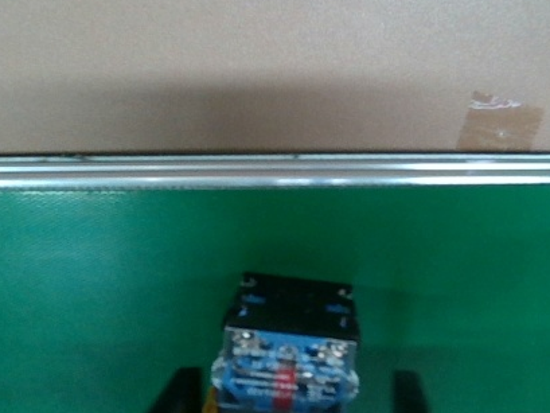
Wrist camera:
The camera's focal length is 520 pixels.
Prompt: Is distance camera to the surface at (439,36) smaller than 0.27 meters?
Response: yes

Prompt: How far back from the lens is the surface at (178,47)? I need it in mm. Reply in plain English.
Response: The surface at (178,47) sits 202 millimeters from the camera.

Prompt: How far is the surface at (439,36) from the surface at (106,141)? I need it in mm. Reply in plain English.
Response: Taking depth into account, the surface at (439,36) and the surface at (106,141) are 136 millimeters apart.

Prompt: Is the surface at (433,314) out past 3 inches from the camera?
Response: yes

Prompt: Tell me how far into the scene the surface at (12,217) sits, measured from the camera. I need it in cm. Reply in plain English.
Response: The z-distance from the camera to the surface at (12,217) is 19.6 centimeters.

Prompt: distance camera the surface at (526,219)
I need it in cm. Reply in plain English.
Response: The depth of the surface at (526,219) is 17.8 centimeters.

